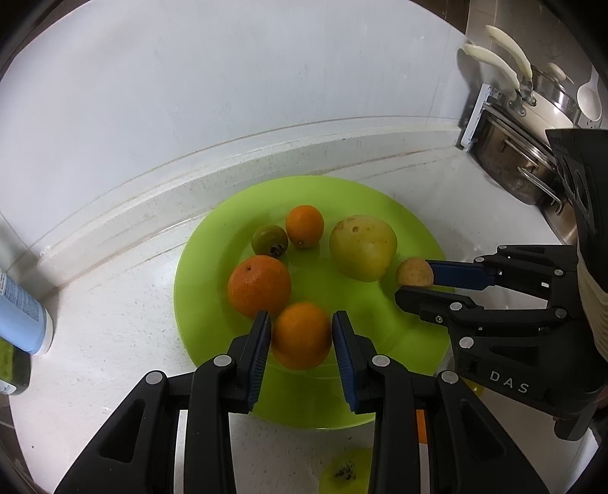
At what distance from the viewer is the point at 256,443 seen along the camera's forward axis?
0.115 metres

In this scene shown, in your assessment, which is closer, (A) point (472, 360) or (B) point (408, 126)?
(A) point (472, 360)

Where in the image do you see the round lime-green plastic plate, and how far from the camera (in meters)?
(410, 342), 0.146 meters

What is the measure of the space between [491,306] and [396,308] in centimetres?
11.9

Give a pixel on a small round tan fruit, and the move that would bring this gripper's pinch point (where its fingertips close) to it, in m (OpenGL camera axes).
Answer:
(414, 272), offset (0.075, 0.026, -0.012)

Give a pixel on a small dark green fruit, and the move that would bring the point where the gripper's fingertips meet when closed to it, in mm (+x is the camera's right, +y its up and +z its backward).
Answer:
(270, 240), offset (-23, 48, -42)

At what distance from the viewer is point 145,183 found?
6.96 inches

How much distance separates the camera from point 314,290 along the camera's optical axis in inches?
6.98

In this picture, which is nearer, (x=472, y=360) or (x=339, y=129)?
(x=472, y=360)

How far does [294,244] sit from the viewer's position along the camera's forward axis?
19.1 centimetres

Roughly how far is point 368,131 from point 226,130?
179 millimetres

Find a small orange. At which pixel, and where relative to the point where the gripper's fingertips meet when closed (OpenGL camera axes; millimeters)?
[304,226], offset (3, 59, -50)

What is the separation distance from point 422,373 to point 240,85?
26.6cm

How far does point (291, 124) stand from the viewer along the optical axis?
0.716 feet

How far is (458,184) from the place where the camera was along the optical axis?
293 millimetres

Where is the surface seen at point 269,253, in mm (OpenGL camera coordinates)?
(-24, 4, -172)

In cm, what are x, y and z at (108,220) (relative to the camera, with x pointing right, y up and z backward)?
(-18.4, 3.6, -16.5)

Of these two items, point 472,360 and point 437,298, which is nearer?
point 472,360

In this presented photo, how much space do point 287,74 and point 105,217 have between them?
22.1 centimetres

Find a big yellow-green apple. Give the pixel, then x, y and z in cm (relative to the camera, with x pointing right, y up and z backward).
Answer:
[363, 247], at (4.1, 0.7, -15.1)

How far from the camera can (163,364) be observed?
140 millimetres

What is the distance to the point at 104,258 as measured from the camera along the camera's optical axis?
0.185 meters

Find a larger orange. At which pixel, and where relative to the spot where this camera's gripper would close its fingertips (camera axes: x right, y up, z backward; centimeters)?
(259, 286), offset (-2.5, 1.8, -0.9)
